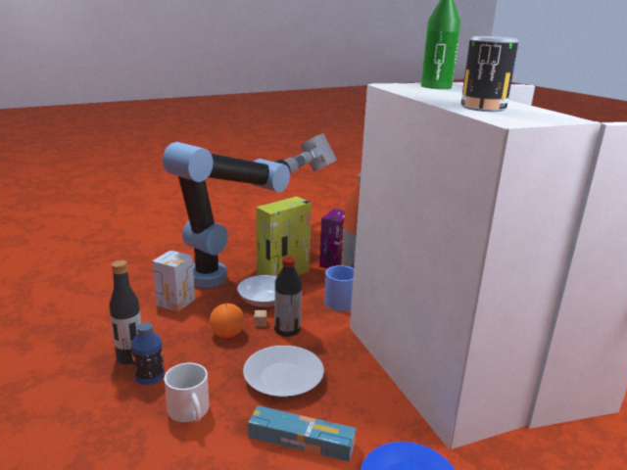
- From this vantage point, how far off is the bottle at (123, 312)? Use a full sentence.
- The camera is separated from the bottle at (123, 312) by 111.6 centimeters.
- From this vantage point, how far off is the spot at pixel (576, 362)? Use a full sentence.
- The camera is separated from the spot at pixel (576, 362) by 98.8 centimeters.
- From this vantage point, how far off is the mug at (189, 399)? Use a full sentence.
- The camera is separated from the mug at (189, 399) by 99.7 centimeters.
- From this vantage point, how far off is the box at (331, 239)? Use a full sentence.
- The camera is separated from the box at (331, 239) by 157.4 centimeters.
- From this vantage point, how far off is the spot at pixel (302, 263)? Use a full sentence.
- The camera is separated from the spot at pixel (302, 263) by 156.5 centimeters.
- From this vantage point, how far off is the spot at pixel (124, 334)? Use a full sentence.
- The camera is separated from the spot at pixel (124, 334) by 113.7 centimeters.
- Is the spot at pixel (513, 162) further away from the camera than the spot at pixel (452, 38)?
- No
- Which has more distance from the camera: the spot at pixel (178, 275) or the spot at pixel (557, 219)? Use a full sentence.
- Out of the spot at pixel (557, 219) and the spot at pixel (178, 275), the one further from the camera is the spot at pixel (178, 275).
